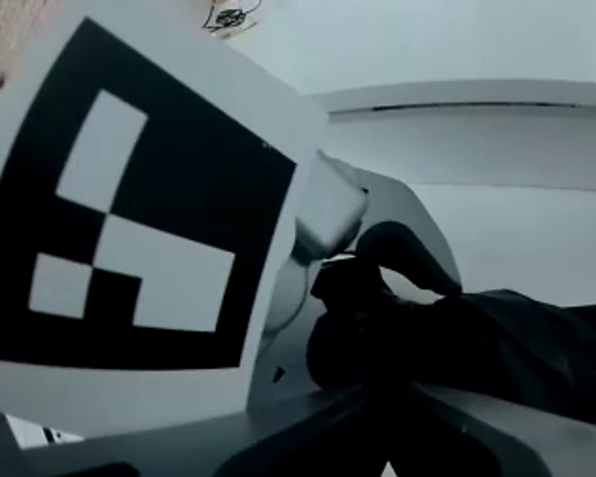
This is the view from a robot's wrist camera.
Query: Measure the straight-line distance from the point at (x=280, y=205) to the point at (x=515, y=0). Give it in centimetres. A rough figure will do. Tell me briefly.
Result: It's about 40 cm.
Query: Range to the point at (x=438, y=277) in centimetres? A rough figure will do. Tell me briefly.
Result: Its depth is about 16 cm.
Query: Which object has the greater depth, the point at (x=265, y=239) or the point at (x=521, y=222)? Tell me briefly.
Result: The point at (x=521, y=222) sits farther back.
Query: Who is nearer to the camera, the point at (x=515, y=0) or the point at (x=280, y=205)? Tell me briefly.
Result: The nearer one is the point at (x=280, y=205).
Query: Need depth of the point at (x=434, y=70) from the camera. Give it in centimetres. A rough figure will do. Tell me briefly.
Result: It's roughly 24 cm from the lens.
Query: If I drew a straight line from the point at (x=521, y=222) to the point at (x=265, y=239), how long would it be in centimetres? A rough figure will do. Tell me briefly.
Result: That's roughly 21 cm.
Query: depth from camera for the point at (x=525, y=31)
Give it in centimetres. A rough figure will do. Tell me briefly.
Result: Close to 20 cm.
